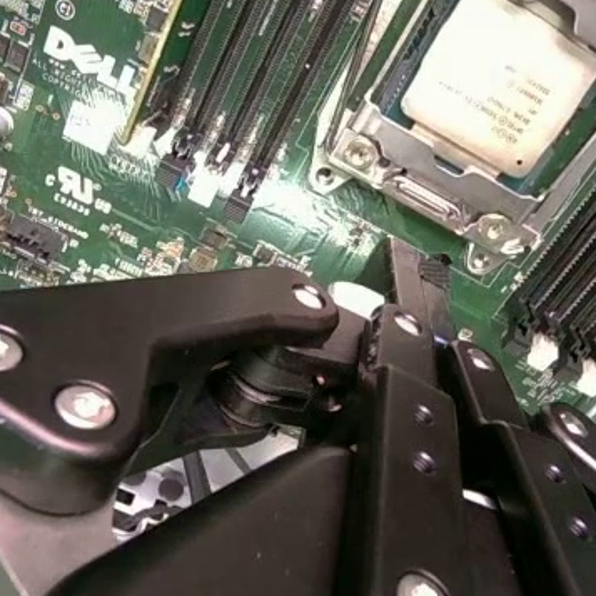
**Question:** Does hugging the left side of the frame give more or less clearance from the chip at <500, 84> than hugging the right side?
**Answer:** more

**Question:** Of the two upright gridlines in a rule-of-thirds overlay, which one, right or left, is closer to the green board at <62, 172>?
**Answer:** left

